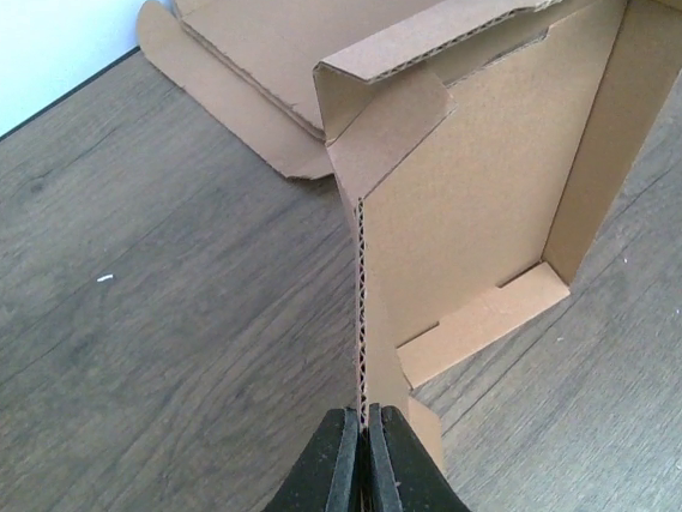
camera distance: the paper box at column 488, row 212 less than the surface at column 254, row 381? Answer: yes
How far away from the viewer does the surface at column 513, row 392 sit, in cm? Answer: 32
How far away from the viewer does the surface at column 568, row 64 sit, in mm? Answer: 181
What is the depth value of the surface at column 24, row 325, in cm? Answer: 40
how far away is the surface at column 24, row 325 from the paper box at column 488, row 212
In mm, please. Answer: 390
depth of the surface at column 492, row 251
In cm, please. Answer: 28
